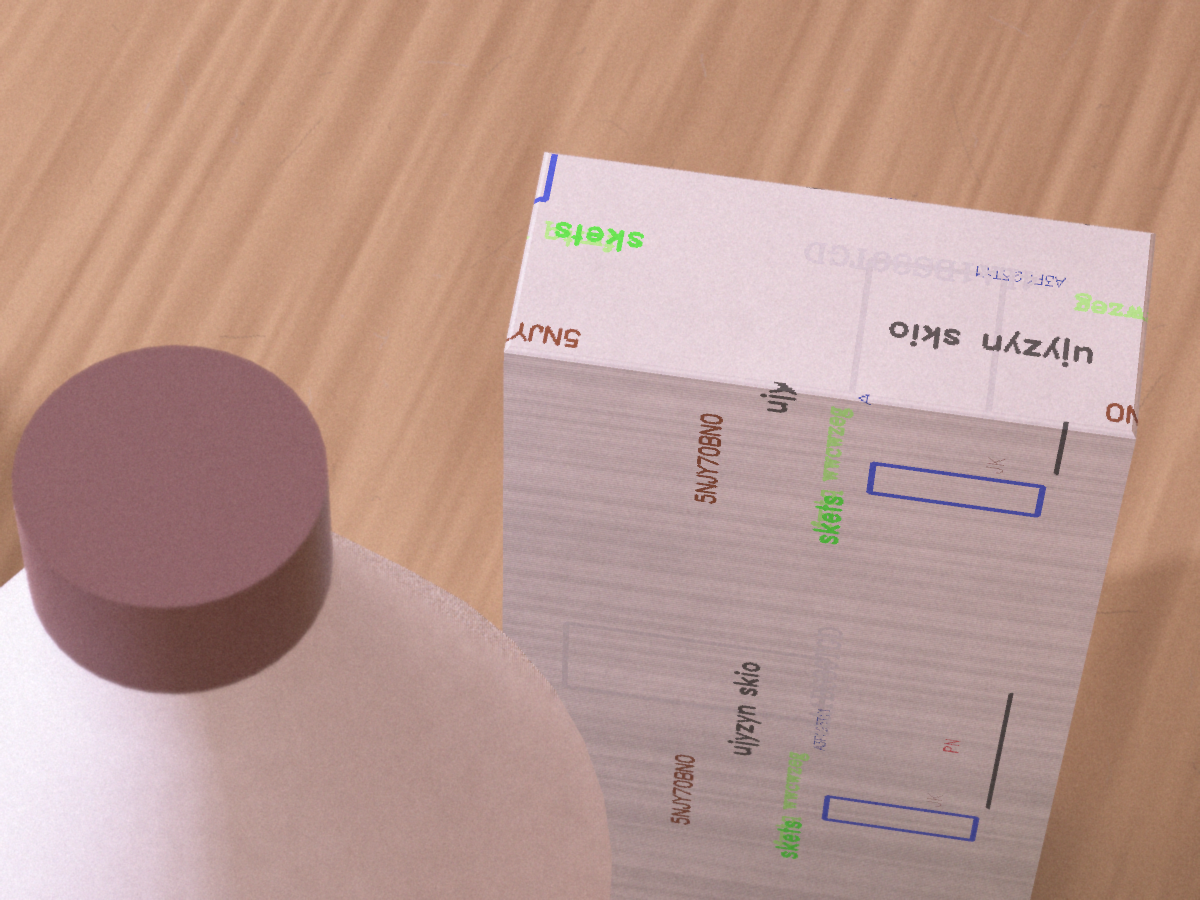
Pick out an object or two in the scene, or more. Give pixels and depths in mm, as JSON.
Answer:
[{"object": "box", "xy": [814, 520], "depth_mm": 607}]

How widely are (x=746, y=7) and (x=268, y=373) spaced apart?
443 millimetres

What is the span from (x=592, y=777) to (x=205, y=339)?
13.08 inches

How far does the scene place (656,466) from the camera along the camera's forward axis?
0.602m

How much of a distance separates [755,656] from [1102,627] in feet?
0.426

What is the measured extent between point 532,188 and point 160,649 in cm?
42.0

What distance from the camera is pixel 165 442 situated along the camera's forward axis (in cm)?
39.6

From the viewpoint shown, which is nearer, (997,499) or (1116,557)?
(997,499)

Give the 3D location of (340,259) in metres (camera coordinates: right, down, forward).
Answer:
(-0.050, -0.037, 0.795)

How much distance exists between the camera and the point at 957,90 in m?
0.821

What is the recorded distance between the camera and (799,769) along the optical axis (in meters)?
0.668

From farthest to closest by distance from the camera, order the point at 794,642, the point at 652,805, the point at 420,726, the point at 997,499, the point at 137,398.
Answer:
the point at 652,805
the point at 794,642
the point at 997,499
the point at 420,726
the point at 137,398

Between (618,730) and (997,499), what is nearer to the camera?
(997,499)

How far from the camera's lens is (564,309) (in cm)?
58.7

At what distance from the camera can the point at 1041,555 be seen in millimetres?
606

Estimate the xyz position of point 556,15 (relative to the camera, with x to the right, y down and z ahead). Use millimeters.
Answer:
(-9, -87, 830)

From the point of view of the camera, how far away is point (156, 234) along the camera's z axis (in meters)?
0.797

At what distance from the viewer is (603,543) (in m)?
0.621
